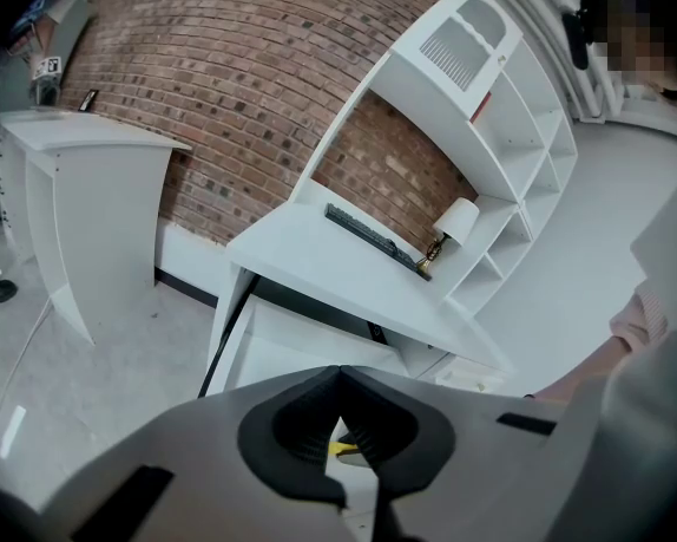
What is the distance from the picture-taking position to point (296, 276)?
0.566 feet

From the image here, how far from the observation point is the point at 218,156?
1.994 ft

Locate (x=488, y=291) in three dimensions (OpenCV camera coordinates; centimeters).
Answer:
(77.0, 9.4, 75.3)

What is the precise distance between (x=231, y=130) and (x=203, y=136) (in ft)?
0.441

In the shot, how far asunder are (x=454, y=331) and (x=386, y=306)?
0.851 ft

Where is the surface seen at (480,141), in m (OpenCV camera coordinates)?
(0.454, -0.424, 0.415)

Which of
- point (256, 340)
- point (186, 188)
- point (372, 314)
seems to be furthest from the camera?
point (186, 188)

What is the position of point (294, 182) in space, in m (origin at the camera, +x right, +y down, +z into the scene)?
(-0.187, -0.379, 0.712)

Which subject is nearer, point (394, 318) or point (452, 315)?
point (394, 318)

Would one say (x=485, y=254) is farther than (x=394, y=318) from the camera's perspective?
Yes

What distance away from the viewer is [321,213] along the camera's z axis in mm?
588

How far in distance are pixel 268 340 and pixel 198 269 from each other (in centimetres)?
83.8

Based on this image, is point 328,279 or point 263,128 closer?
point 328,279

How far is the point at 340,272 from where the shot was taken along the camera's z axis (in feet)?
0.818

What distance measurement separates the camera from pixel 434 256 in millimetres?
758

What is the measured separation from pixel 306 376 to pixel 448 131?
801 mm

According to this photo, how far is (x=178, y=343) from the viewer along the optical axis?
68.4cm

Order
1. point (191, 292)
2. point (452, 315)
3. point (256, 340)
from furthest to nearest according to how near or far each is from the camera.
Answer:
1. point (191, 292)
2. point (452, 315)
3. point (256, 340)

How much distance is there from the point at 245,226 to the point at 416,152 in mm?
848

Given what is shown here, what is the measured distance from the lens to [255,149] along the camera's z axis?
623mm

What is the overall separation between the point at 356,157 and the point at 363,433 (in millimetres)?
835

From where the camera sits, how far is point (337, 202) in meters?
0.695

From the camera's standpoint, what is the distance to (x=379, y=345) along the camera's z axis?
14.10 inches
